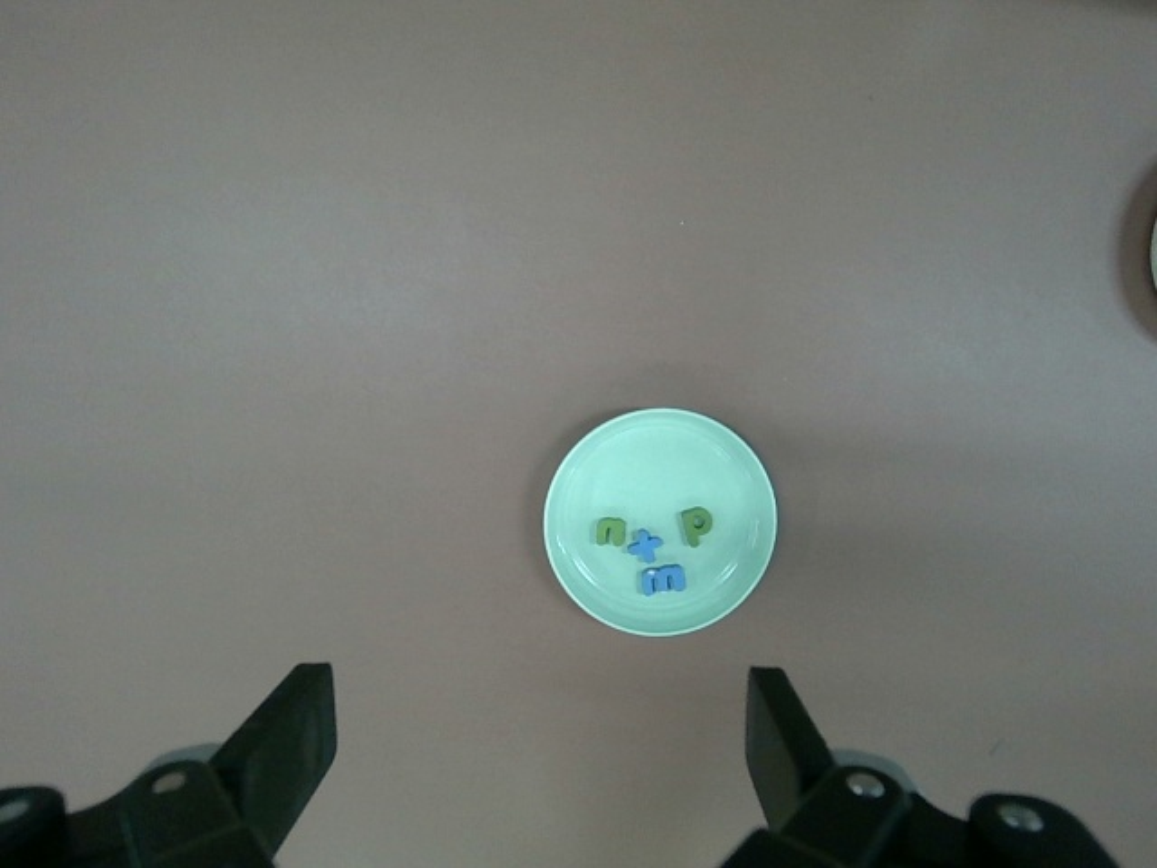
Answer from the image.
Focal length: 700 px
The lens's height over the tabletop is 61.1 cm.
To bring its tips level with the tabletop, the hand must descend 45.6 cm.
